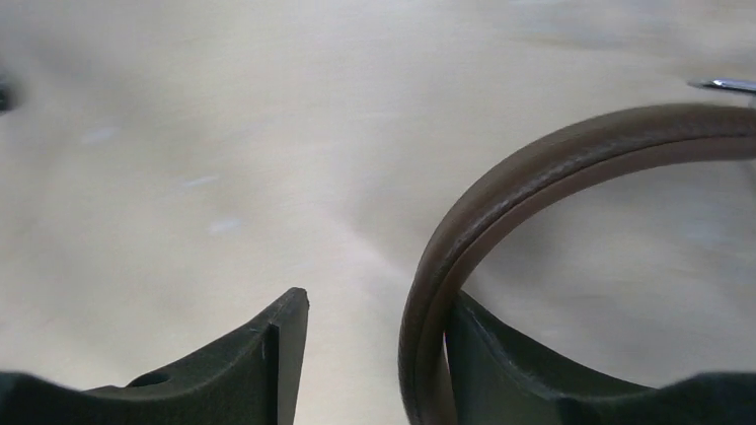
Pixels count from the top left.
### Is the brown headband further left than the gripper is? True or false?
false

